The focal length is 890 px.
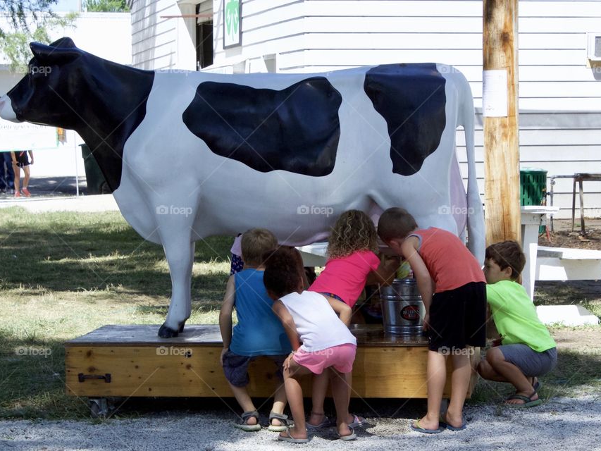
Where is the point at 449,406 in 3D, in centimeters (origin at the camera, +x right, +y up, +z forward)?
(76, -92, 453)

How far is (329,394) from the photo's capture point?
4625mm

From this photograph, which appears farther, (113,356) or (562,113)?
(562,113)

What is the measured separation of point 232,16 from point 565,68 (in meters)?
5.38

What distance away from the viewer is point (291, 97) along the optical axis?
476cm

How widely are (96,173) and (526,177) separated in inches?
505

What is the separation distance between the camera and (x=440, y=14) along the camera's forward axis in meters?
12.3

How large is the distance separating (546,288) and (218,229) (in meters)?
4.79

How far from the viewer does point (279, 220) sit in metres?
4.79

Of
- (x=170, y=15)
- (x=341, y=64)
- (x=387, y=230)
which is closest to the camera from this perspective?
(x=387, y=230)

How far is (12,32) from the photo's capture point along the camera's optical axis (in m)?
21.0

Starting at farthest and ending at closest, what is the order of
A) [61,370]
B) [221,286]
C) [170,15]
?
1. [170,15]
2. [221,286]
3. [61,370]

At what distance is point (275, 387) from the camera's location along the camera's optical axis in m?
4.64

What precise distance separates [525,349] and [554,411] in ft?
1.18

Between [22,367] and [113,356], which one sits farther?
[22,367]

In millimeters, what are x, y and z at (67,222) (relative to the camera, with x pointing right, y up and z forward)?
(-3808, 52, 14559)

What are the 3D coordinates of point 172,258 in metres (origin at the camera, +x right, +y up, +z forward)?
(-0.70, -0.18, 4.82)

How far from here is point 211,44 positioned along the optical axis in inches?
682

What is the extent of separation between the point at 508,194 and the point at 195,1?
11739mm

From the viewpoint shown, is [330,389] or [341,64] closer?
[330,389]

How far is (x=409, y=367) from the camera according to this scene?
462 cm

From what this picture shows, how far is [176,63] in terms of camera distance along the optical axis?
57.2 ft

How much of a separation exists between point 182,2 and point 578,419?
1399cm
